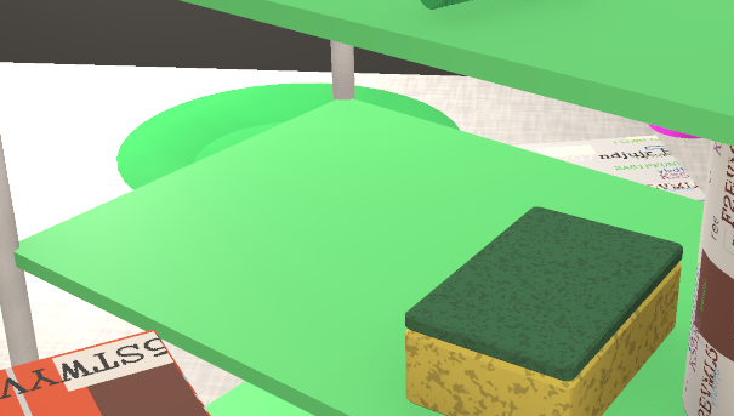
The sponge @ [542, 328] — depth? No need to be exact. Spell it out. Thirty-nine centimetres
The spot at [518, 203] — depth? No need to be exact. Spell it out. Fifty-five centimetres
The spot at [9, 46] — depth? No need to be exact. Spell it out. One hundred twenty-two centimetres
